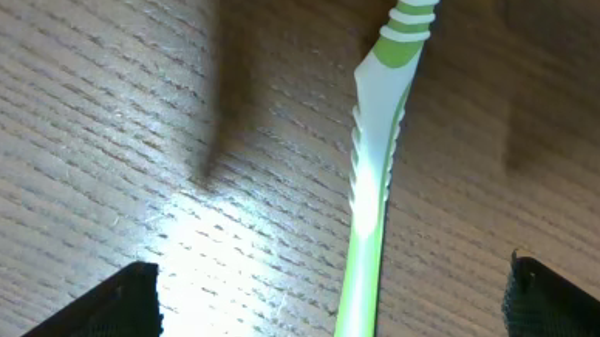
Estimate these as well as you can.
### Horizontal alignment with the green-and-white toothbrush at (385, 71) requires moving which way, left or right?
Pretty sure it's right.

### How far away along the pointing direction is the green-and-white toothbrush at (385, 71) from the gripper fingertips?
1 in along the approach axis.

